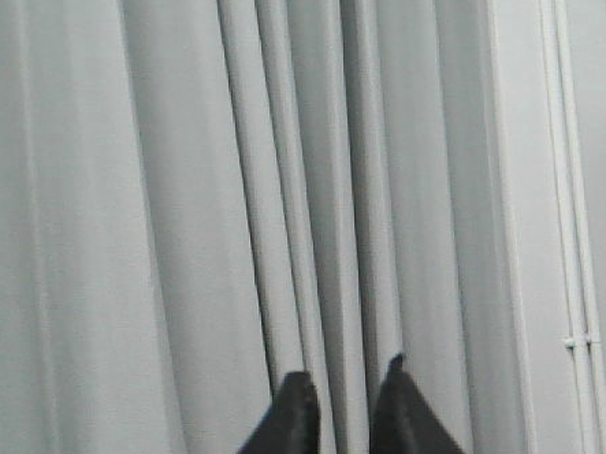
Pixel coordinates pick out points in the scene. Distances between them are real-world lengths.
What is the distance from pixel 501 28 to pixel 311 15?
39.8 centimetres

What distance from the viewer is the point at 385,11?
0.96 metres

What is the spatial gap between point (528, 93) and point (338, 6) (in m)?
0.42

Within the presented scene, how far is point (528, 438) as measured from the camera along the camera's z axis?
101.1 centimetres

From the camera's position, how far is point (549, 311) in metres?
1.08

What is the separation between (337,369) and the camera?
0.85m

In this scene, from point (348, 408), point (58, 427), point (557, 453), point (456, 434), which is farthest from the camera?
point (557, 453)

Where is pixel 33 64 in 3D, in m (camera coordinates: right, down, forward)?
(-0.269, -0.163, 0.703)

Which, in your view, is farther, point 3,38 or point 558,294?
point 558,294

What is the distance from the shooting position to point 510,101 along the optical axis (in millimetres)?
1094

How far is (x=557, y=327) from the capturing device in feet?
3.55

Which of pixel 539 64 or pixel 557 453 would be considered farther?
pixel 539 64

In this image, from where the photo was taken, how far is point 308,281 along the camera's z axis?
0.82m

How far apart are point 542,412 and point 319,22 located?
67.8 centimetres

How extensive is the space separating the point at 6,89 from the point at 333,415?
1.703 ft

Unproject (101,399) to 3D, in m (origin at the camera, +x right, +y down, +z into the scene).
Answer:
(-0.191, 0.165, 0.661)

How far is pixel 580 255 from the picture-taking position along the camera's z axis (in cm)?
111.8

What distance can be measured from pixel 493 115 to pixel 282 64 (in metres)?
0.40

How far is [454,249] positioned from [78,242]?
52.4cm

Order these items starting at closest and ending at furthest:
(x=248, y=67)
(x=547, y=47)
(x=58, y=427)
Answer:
1. (x=58, y=427)
2. (x=248, y=67)
3. (x=547, y=47)

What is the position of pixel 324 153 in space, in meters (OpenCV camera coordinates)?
(0.028, -0.094, 0.866)

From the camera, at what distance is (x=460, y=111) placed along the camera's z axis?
1034 millimetres

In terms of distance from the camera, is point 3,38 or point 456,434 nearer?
point 3,38
